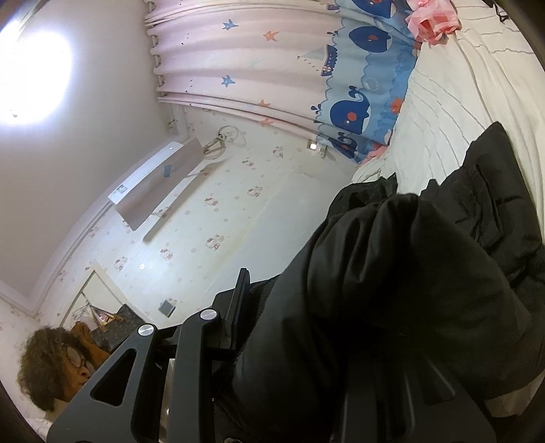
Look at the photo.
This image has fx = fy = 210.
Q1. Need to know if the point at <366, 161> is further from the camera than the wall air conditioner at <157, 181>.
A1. No.

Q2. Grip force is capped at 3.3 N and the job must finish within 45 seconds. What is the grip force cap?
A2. The grip force cap is 3.3 N.

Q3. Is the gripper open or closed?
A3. Open

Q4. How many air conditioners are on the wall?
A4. There is one air conditioner on the wall.

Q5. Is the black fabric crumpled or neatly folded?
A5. Crumpled

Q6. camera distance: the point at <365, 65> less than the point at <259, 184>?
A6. Yes.

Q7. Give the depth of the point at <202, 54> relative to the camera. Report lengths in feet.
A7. About 3.8 ft.

